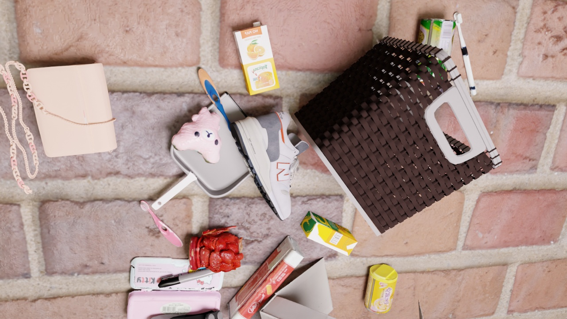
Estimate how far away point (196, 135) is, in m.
0.732
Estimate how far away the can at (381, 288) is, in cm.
100.0
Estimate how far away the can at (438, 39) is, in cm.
81.9
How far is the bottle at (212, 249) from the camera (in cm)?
85.6
